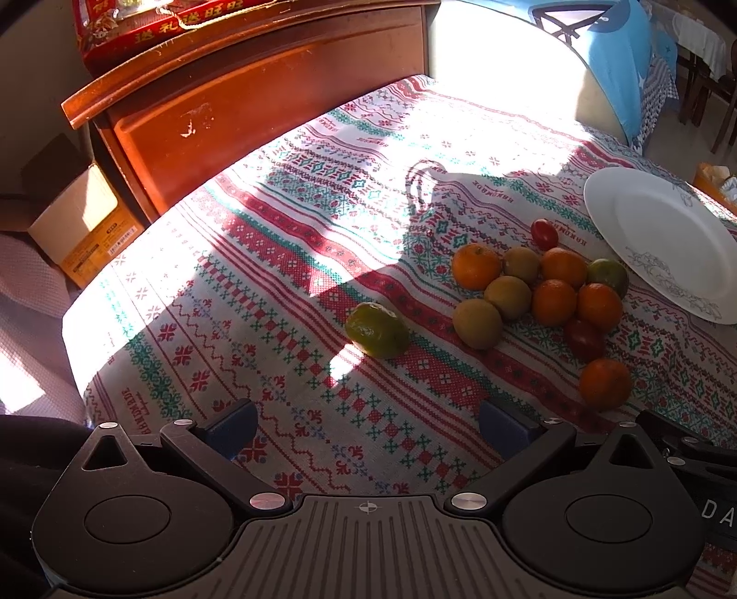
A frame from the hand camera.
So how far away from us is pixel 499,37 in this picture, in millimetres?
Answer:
I'd say 324 millimetres.
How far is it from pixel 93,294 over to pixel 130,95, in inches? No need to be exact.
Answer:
Best guess: 7 inches.
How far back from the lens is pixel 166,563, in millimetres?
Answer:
It's about 38 millimetres away.
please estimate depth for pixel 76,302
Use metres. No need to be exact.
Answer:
Approximately 0.23 metres.
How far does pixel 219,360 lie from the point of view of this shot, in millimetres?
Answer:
Estimated at 196 millimetres.
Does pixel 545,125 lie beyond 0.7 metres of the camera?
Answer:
No.
